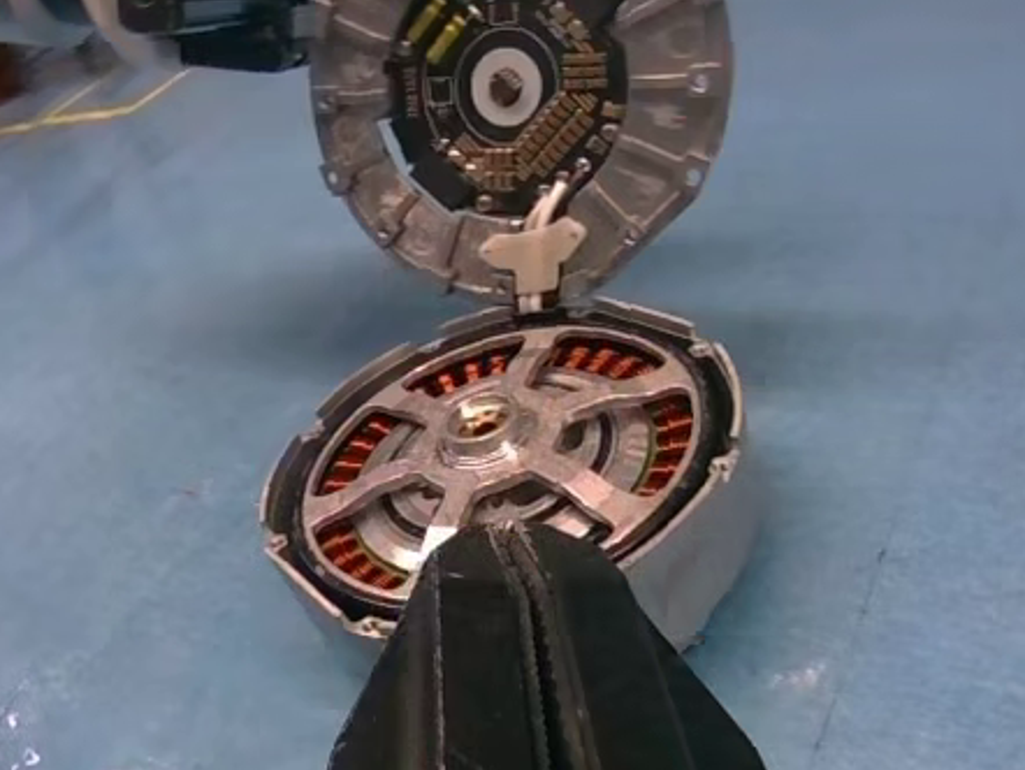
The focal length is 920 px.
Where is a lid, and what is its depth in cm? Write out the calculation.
Location: (525, 49)
Edge pixels: (314, 100), (729, 100)
Size in the image = 729 - 314 = 415 px
True size: about 9.1 cm
Distance from the camera = focal length * true size / size in the image = 920 * 9.1 / 415 = 20.2 cm
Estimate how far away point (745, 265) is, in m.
0.26
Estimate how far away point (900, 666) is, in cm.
15.4
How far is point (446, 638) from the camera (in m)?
0.07
